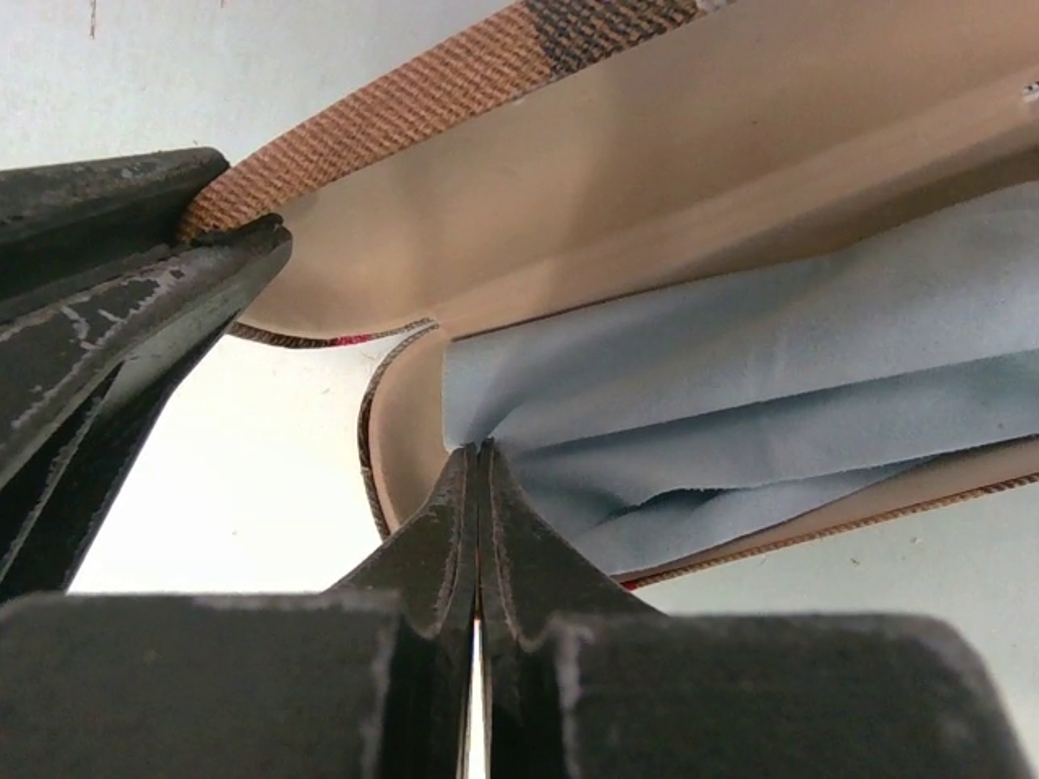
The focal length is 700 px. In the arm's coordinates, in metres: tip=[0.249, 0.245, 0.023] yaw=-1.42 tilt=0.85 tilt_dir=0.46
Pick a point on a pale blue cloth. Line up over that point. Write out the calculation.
Pale blue cloth: pixel (695, 406)
Where the gripper would land: (495, 457)
Gap right in the picture ≈ 0.045 m
Gap up in the picture ≈ 0.016 m
Picture right, in the arm's axes = (cos(yaw), sin(yaw)) = (cos(-1.42), sin(-1.42)) = (0.150, -0.989)
Picture up, in the arm's axes = (-sin(yaw), cos(yaw)) = (0.989, 0.150)
Move = gap right × picture right + gap up × picture up = 0.045 × (0.150, -0.989) + 0.016 × (0.989, 0.150) = (0.023, -0.042) m
Target = tip + move = (0.249, 0.245) + (0.023, -0.042) = (0.272, 0.203) m
Distance to move = √(0.023² + (-0.042)²) = 0.048 m
Lined up to begin with (within 0.02 m)? 0.048 ≥ 0.02, so no
